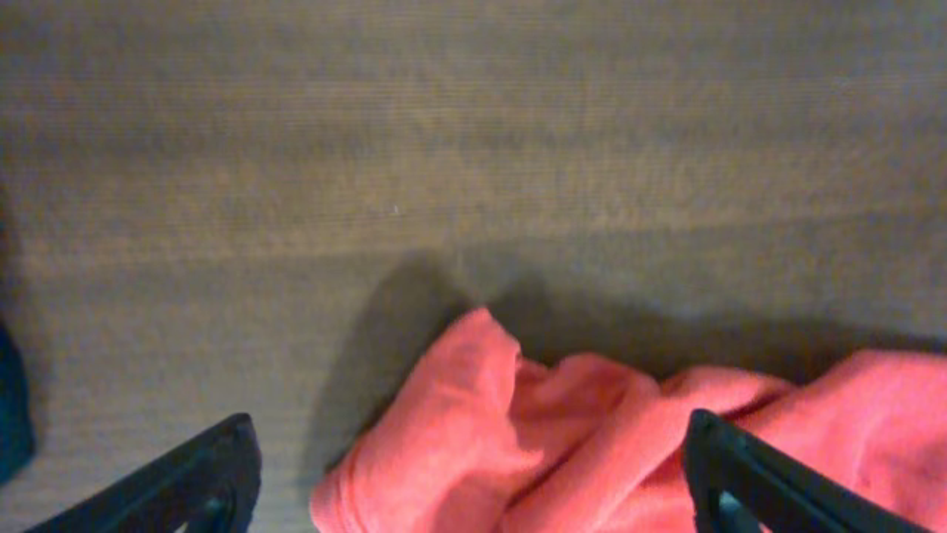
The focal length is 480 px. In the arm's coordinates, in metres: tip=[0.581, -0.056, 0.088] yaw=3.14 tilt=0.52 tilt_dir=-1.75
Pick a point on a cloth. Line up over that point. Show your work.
Cloth: at (521, 446)
Going straight down, the gripper lands at: (451, 380)
Offset right in the picture ≈ 0.023 m
Offset up in the picture ≈ -0.022 m
Picture right, in the arm's axes = (cos(yaw), sin(yaw)) = (cos(3.14), sin(3.14)) = (-1.000, 0.002)
Picture up, in the arm's axes = (-sin(yaw), cos(yaw)) = (-0.002, -1.000)
Move = offset right × picture right + offset up × picture up = 0.023 × (-1.000, 0.002) + (-0.022) × (-0.002, -1.000) = (-0.023, 0.022) m
New position = tip + move = (0.581, -0.056) + (-0.023, 0.022) = (0.558, -0.034) m
Distance to move = √((-0.023)² + 0.022²) = 0.032 m
Already lined up (within 0.02 m)? 0.032 ≥ 0.02, so no
